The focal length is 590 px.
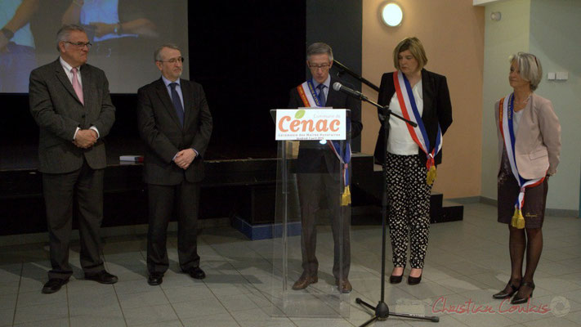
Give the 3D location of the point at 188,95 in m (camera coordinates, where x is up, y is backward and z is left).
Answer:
(0.47, -4.04, 0.70)

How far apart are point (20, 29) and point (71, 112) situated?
2.86 meters

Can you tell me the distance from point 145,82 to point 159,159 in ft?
9.61

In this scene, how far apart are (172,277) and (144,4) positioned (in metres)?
3.60

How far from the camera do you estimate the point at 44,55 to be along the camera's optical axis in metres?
6.21

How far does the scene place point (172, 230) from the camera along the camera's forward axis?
18.4ft

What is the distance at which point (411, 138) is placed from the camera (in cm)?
380

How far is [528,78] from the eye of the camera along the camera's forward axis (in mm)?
3422

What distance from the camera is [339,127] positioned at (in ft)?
10.3

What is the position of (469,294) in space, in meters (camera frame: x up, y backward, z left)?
(-0.83, -3.74, -1.13)

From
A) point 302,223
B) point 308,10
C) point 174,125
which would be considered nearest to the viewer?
point 302,223

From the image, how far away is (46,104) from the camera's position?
3.74 meters

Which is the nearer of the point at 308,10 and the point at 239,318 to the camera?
the point at 239,318

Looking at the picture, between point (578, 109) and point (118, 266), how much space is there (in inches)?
185

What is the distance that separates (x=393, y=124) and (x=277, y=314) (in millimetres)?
1421

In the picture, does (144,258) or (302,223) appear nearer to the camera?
(302,223)

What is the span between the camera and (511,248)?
3.68 metres

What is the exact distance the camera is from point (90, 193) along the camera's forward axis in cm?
393

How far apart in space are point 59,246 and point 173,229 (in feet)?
5.85

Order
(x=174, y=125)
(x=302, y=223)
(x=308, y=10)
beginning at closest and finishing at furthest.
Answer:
1. (x=302, y=223)
2. (x=174, y=125)
3. (x=308, y=10)

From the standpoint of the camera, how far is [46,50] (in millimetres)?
6211

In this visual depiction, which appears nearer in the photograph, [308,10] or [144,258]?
[144,258]

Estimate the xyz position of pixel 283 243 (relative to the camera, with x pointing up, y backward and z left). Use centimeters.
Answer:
(-45, -338, 4)
